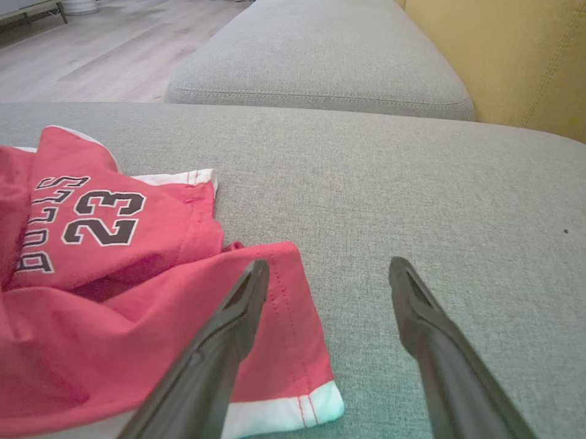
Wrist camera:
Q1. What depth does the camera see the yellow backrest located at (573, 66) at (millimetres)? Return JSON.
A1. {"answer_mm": 388}

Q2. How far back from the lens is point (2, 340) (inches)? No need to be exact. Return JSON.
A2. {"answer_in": 4}

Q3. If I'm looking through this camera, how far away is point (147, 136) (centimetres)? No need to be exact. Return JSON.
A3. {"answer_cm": 29}

